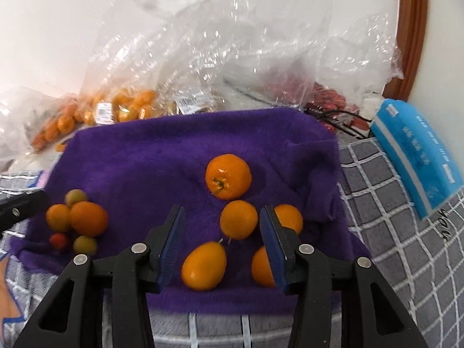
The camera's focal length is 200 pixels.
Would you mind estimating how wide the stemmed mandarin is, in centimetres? I'd estimate 4.2 cm.
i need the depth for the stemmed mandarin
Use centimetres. Around 17.5 cm.
